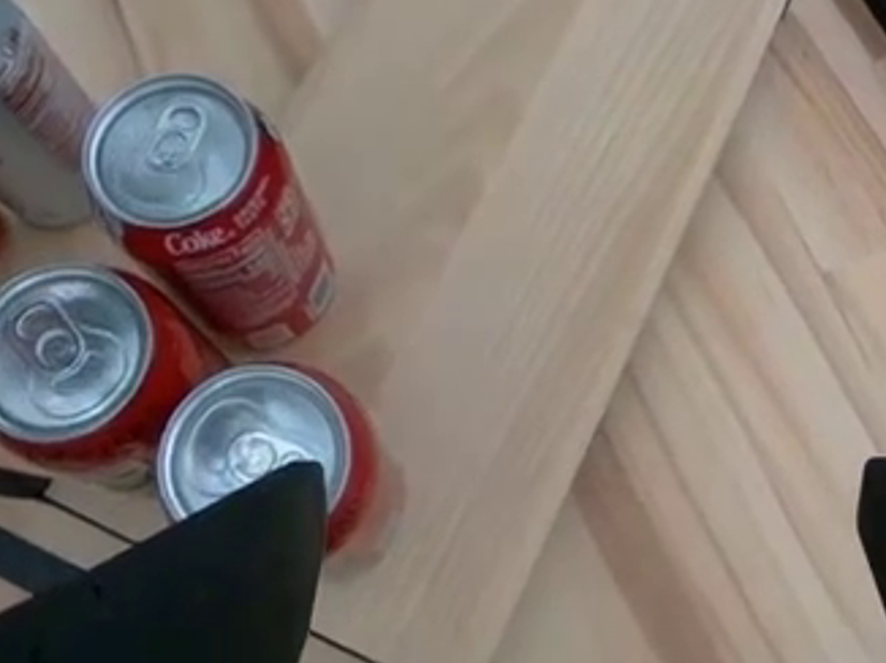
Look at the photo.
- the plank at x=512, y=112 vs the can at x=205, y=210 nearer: the can
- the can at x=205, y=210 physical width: 58 mm
